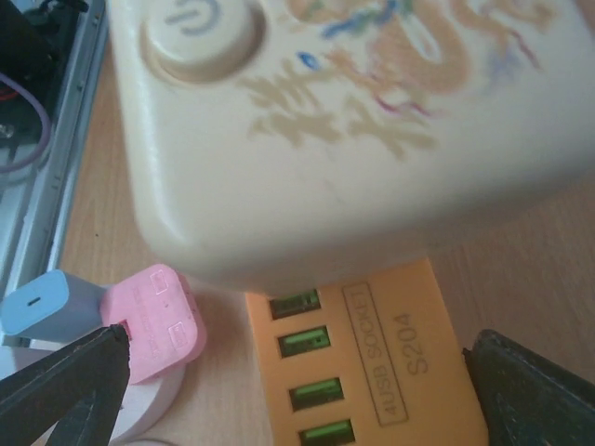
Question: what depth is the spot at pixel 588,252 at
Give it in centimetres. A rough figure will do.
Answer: I'd estimate 25 cm.

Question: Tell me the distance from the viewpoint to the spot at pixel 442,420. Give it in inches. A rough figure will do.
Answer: It's roughly 3 in from the lens.

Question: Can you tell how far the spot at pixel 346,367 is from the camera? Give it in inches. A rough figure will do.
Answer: It's roughly 3 in from the lens.

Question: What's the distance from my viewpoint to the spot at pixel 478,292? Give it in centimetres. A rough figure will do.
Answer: The depth is 25 cm.

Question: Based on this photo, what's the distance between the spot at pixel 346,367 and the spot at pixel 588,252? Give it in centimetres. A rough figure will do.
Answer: About 24 cm, straight-line.

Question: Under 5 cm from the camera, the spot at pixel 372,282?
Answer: no

